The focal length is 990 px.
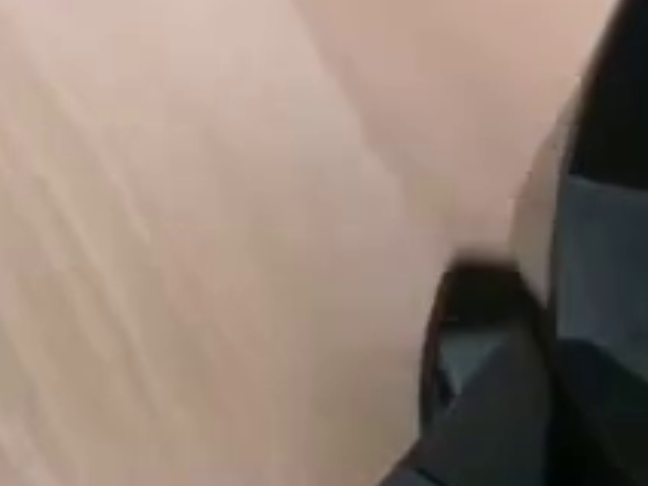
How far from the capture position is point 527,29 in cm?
22.0

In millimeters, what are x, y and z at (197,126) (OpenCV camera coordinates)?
(-24, -22, 197)

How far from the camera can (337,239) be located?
8.18 inches

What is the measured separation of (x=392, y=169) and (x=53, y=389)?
0.08m

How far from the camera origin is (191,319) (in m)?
0.20

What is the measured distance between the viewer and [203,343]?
0.20 metres

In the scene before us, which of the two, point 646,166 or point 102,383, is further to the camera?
point 102,383

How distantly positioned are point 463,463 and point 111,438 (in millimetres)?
130

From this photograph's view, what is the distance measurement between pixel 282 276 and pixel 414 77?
0.05 metres

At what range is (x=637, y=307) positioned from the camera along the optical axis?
118 mm

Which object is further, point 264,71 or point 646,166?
point 264,71

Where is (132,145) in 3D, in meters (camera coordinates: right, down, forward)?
(-0.035, -0.018, 0.193)

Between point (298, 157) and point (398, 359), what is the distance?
0.157ft

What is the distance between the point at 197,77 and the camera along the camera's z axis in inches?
7.76

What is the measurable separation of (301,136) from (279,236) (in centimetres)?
2.1

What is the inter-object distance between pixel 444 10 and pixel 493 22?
12 mm

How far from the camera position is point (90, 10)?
0.623ft

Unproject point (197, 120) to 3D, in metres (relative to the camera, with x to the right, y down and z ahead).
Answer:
(-0.024, -0.024, 0.197)

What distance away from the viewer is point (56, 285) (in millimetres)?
189

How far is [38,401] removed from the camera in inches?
7.41
